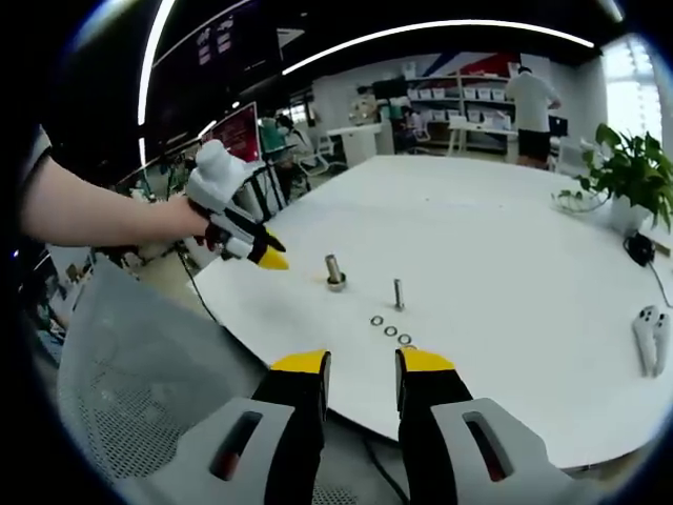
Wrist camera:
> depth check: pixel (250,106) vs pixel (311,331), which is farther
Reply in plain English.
Pixel (250,106), it's more distant.
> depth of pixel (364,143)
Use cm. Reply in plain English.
Roughly 314.3 cm.
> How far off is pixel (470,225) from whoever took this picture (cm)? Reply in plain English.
48.0 cm from the camera.
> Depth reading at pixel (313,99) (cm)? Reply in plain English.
The camera is 457.7 cm from pixel (313,99).
